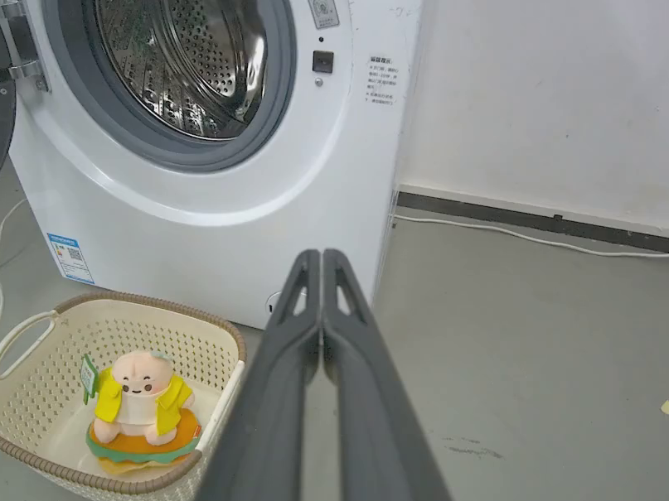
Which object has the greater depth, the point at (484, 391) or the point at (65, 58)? Measured from the camera, the farther of the point at (484, 391) and the point at (65, 58) is the point at (484, 391).
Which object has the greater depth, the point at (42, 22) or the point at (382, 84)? Measured from the camera, the farther of the point at (42, 22) and the point at (382, 84) is the point at (42, 22).
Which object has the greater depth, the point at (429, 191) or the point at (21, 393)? Measured from the camera, the farther of the point at (429, 191) and the point at (21, 393) is the point at (429, 191).
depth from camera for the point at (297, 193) In camera coordinates, the point at (297, 193) has a depth of 0.519 m.
